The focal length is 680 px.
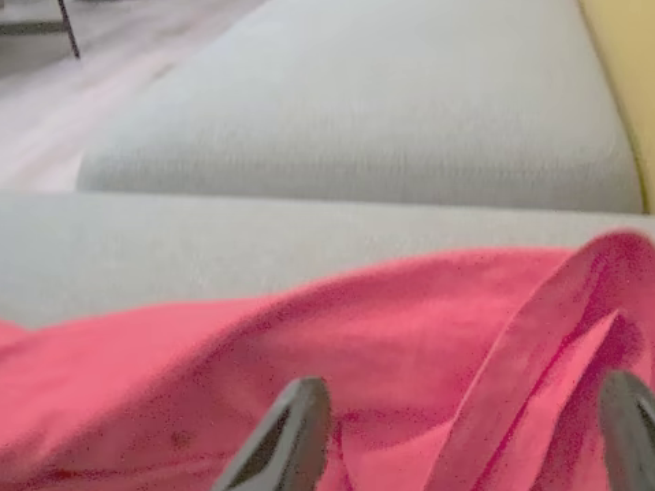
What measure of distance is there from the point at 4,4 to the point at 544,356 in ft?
11.538

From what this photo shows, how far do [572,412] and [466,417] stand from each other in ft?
0.107

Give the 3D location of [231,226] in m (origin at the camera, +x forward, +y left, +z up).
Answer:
(0.450, 0.058, 0.011)

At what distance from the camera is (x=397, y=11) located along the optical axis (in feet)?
3.309

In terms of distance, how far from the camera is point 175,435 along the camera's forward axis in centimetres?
23.3

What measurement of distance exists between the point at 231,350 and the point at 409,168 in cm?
42.8

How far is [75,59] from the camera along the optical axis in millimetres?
2398

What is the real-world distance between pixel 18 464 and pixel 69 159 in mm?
1519

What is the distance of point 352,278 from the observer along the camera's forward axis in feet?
0.741

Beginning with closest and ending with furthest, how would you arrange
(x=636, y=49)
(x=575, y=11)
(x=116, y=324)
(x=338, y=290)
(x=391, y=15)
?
(x=338, y=290) → (x=116, y=324) → (x=636, y=49) → (x=391, y=15) → (x=575, y=11)

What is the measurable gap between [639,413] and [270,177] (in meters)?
0.582

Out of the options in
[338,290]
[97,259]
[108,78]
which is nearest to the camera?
[338,290]

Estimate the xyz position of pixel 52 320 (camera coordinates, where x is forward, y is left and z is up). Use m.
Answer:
(0.362, 0.134, -0.039)

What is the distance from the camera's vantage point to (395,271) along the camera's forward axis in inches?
8.94

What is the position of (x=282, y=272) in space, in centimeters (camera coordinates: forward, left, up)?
(38.1, 2.4, -1.6)

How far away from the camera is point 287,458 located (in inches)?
3.62

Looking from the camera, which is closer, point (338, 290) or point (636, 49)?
point (338, 290)

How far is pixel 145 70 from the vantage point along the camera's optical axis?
88.52 inches

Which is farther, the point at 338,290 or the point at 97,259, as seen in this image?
the point at 97,259

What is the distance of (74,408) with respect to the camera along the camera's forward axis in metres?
0.230

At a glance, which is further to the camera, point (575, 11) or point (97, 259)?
point (575, 11)

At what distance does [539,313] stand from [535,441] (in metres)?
0.039

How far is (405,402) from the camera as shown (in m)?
0.216
